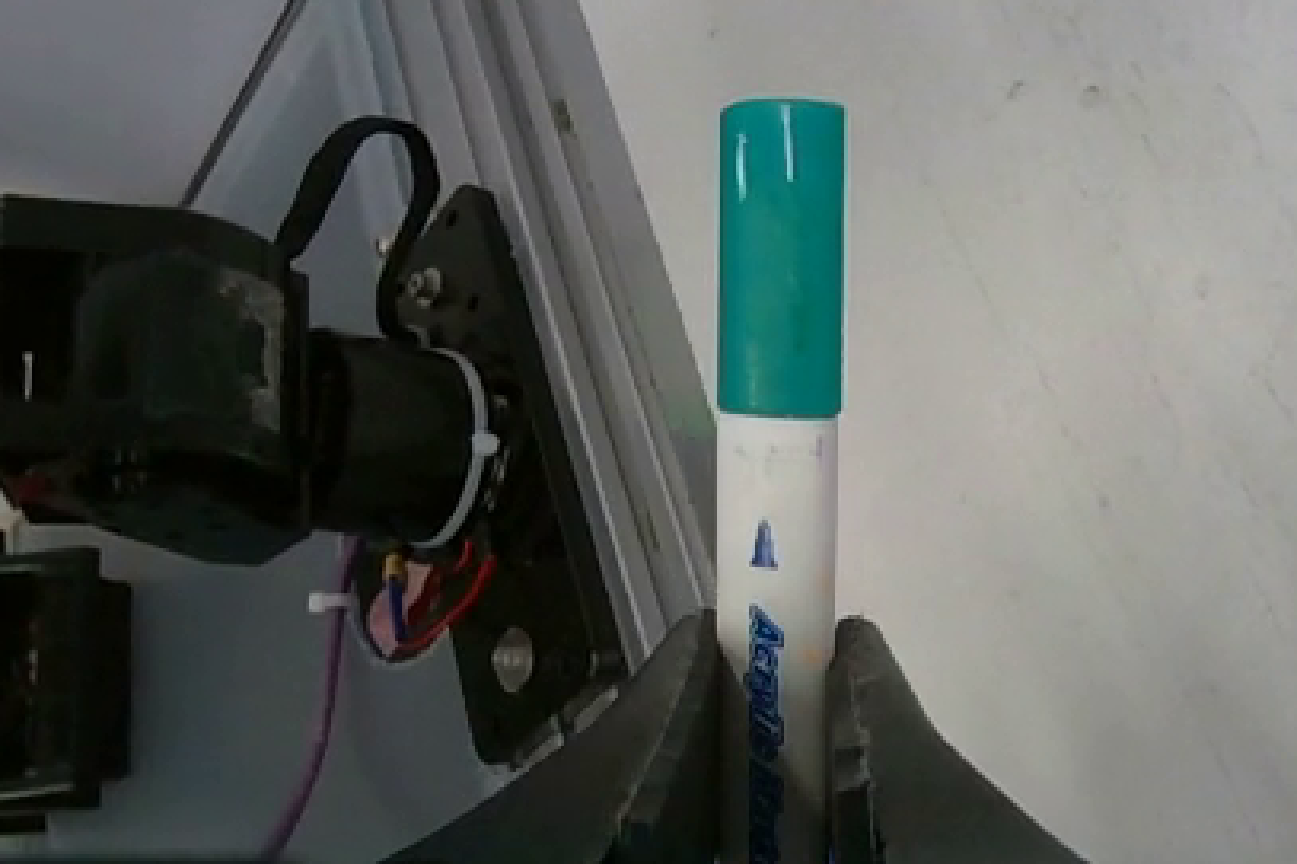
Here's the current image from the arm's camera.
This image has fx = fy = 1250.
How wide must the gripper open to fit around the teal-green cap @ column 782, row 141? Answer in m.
0.012m
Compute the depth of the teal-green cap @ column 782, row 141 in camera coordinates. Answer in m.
0.117m
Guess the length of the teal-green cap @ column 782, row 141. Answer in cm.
3.0cm
